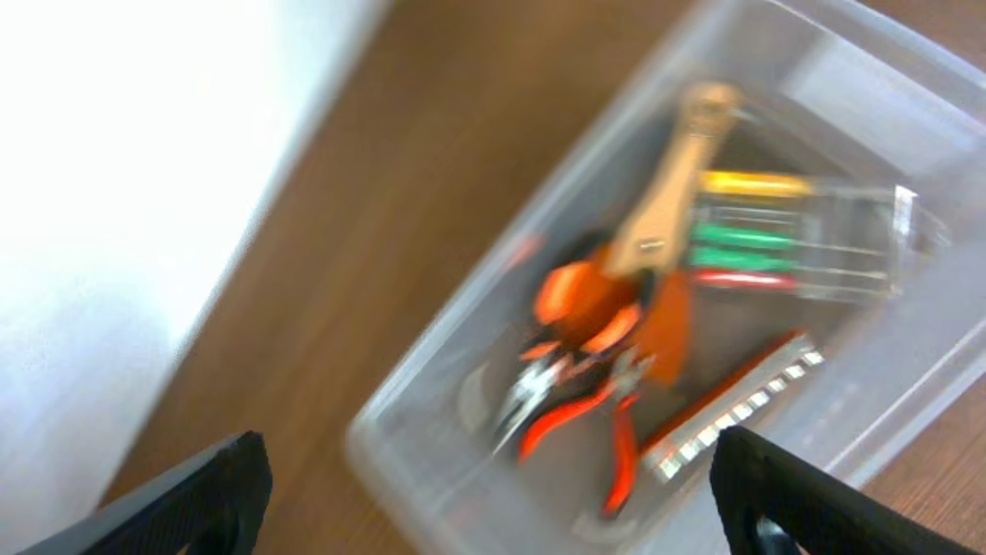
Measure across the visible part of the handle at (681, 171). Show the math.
True size ≈ 13.4 cm
Edge pixels: (636, 271), (721, 83)
Apparent size = √((721 − 636)² + (271 − 83)²) = 206 px
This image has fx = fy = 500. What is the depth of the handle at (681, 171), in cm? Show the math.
Depth = focal length × true size / apparent size = 500 × 13.4 / 206 = 32.5 cm
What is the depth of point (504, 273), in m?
0.358
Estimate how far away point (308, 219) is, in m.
0.411
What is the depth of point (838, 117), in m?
0.308
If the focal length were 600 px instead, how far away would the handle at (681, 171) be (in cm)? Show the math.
Depth = focal length × true size / apparent size = 600 × 13.4 / 206 = 39.0 cm
